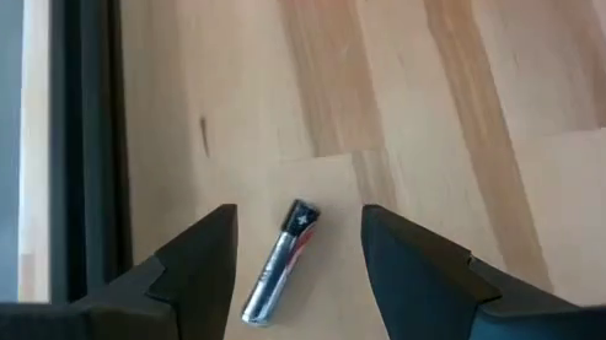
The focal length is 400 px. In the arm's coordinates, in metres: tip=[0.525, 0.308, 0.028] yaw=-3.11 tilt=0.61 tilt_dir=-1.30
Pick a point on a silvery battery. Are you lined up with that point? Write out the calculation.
Silvery battery: pixel (279, 265)
Where the gripper would land if it went straight down: (312, 230)
Offset right in the image ≈ -0.011 m
Offset up in the image ≈ -0.012 m
Image right, in the arm's axes = (cos(yaw), sin(yaw)) = (cos(-3.11), sin(-3.11)) = (-1.000, -0.032)
Image up, in the arm's axes = (-sin(yaw), cos(yaw)) = (0.032, -1.000)
Move = offset right × image right + offset up × image up = -0.011 × (-1.000, -0.032) + (-0.012) × (0.032, -1.000) = (0.011, 0.012) m
Target = tip + move = (0.525, 0.308) + (0.011, 0.012) = (0.536, 0.320) m
Length of the move = √(0.011² + 0.012²) = 0.016 m
Lined up (within 0.02 m)? 0.016 < 0.02, so yes
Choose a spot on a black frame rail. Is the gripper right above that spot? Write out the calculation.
Black frame rail: pixel (81, 115)
Where the gripper would land if it went straight down: (312, 230)
Offset right in the image ≈ -0.083 m
Offset up in the image ≈ 0.042 m
Image right, in the arm's axes = (cos(yaw), sin(yaw)) = (cos(-3.11), sin(-3.11)) = (-1.000, -0.032)
Image up, in the arm's axes = (-sin(yaw), cos(yaw)) = (0.032, -1.000)
Move = offset right × image right + offset up × image up = -0.083 × (-1.000, -0.032) + 0.042 × (0.032, -1.000) = (0.084, -0.039) m
Target = tip + move = (0.525, 0.308) + (0.084, -0.039) = (0.609, 0.269) m
Length of the move = √(0.084² + (-0.039)²) = 0.093 m
Lined up (within 0.02 m)? 0.093 ≥ 0.02, so no
